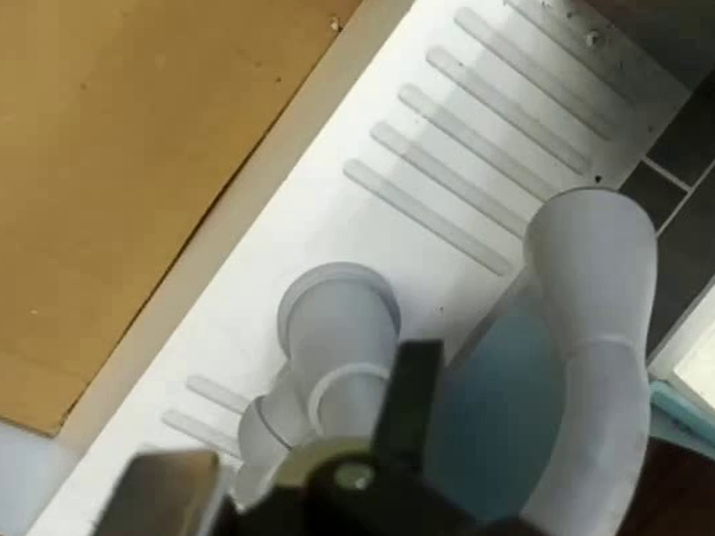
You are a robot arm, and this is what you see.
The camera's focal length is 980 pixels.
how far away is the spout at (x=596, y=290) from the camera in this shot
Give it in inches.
It's about 9.7 inches away.
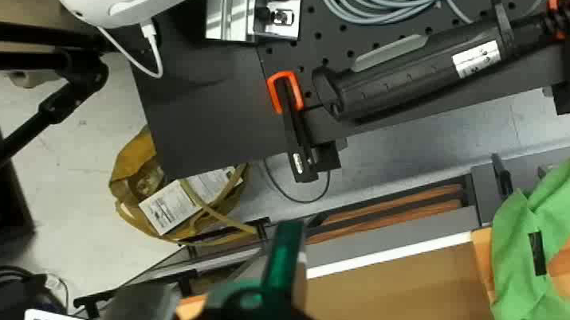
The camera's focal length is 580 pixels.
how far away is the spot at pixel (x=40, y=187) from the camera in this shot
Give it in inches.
It's about 62.0 inches away.
